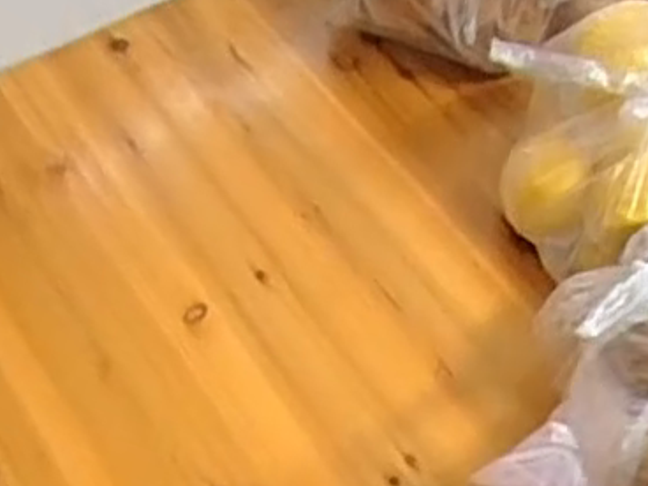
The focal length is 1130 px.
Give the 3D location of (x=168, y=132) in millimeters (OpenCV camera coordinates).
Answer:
(-132, -93, 970)

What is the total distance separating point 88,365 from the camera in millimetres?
825

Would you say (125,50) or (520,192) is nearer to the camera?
(520,192)

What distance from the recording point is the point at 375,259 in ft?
2.901

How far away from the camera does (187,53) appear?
1019mm

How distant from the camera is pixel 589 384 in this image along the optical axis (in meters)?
0.482

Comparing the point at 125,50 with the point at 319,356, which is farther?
the point at 125,50

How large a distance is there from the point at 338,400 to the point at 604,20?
32.3 cm

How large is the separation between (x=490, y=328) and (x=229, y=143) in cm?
28.3

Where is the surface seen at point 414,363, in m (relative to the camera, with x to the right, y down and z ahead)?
(0.067, 0.089, 0.827)

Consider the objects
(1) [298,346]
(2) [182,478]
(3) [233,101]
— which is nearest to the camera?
(2) [182,478]

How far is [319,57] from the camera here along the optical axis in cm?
103.2

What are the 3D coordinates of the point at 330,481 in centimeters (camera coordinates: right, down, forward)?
(0.4, 16.4, 76.7)

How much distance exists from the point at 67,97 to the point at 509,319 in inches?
16.72

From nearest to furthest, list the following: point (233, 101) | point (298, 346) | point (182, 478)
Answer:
point (182, 478) < point (298, 346) < point (233, 101)

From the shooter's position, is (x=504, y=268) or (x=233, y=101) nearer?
(x=504, y=268)

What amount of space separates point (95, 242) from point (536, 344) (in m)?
0.351

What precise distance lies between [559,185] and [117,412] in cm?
35.6

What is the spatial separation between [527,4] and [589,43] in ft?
0.491

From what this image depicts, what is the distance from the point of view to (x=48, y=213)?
906mm

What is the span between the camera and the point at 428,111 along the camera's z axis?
3.216ft

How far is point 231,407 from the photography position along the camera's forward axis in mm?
795

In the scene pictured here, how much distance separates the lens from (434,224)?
910mm
